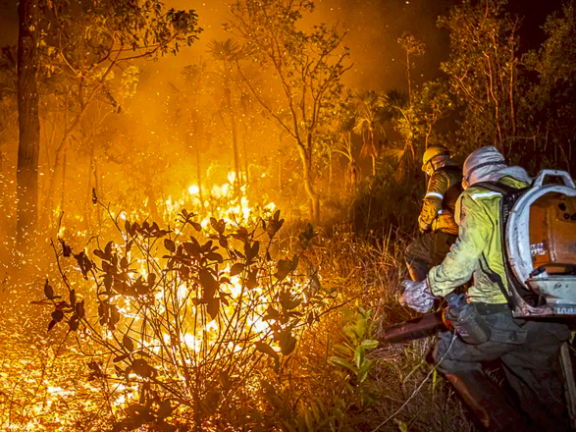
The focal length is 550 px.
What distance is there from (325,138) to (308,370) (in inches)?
715

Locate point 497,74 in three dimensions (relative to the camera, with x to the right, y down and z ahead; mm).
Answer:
(6200, -4206, 16262)

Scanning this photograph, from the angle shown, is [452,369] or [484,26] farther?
[484,26]

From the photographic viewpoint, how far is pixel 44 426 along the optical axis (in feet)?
13.2

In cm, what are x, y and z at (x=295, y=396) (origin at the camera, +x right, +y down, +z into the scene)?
(6, 134, 412)

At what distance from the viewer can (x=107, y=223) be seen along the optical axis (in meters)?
11.1

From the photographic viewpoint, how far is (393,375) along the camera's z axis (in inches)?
171

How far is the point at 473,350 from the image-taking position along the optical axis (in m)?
3.18

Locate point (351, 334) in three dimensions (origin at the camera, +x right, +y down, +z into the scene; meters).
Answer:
(0.46, 0.85, 3.96)

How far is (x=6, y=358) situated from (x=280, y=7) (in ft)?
41.6

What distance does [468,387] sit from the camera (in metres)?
3.20

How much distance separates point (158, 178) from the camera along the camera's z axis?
37648mm

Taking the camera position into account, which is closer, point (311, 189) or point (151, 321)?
point (151, 321)

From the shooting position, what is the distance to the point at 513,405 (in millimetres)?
3295

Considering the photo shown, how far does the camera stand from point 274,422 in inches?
147

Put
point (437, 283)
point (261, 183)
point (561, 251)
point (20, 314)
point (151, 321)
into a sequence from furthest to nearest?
1. point (261, 183)
2. point (20, 314)
3. point (151, 321)
4. point (437, 283)
5. point (561, 251)

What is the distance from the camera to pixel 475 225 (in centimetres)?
301

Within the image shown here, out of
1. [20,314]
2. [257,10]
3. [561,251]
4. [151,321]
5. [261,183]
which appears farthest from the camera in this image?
[261,183]

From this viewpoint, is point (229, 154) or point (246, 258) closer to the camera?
point (246, 258)

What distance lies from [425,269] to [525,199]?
2.76 meters

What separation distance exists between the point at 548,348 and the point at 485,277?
57cm

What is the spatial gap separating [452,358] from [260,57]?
14.1m

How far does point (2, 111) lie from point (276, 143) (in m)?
20.5
